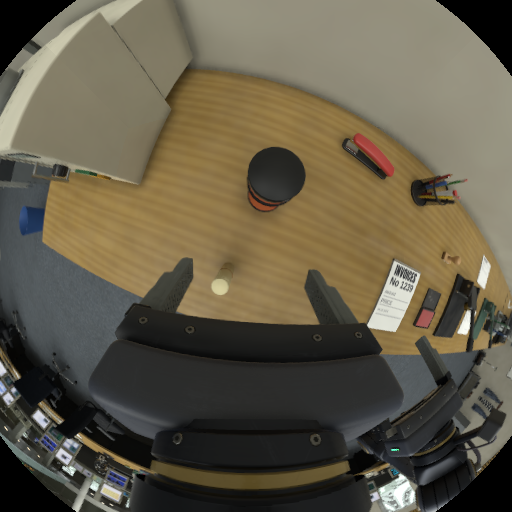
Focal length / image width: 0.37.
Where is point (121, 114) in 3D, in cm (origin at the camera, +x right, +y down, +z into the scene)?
(-23.9, -25.1, 20.5)

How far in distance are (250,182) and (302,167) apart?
66 millimetres

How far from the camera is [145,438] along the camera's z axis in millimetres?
1781

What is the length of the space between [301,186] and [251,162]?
2.58 inches

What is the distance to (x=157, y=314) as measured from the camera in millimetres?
69

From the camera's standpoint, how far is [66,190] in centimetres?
35.7

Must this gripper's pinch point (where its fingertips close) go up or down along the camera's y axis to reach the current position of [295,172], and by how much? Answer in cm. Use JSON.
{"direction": "up", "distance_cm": 11.5}

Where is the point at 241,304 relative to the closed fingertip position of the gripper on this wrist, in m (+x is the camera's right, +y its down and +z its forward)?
(-0.029, 0.098, 0.269)

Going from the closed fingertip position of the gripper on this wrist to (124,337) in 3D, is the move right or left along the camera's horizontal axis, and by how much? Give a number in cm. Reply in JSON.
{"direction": "left", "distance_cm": 4.5}

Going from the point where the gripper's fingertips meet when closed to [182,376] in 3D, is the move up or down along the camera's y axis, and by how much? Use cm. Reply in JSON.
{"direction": "down", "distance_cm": 2.0}

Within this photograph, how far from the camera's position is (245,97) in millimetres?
348

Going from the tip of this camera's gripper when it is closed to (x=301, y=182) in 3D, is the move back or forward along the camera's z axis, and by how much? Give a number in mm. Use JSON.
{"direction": "forward", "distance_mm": 45}

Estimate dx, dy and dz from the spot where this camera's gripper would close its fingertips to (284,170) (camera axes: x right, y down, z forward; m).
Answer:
(0.039, -0.117, 0.042)

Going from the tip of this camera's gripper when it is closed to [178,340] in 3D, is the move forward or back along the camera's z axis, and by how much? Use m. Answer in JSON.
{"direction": "back", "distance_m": 0.104}

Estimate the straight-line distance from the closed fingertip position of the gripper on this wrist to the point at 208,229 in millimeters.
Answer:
268

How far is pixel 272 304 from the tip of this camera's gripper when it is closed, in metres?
0.29

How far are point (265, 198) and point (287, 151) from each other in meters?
0.07

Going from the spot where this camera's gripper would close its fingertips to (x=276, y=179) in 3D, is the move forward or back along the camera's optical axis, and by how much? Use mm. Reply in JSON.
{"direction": "forward", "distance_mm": 44}

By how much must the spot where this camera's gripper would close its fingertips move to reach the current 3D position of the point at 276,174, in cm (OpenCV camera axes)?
(2.9, -11.1, 4.3)

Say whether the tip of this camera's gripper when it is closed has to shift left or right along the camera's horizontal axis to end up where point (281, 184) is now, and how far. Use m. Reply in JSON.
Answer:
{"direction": "right", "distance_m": 0.035}
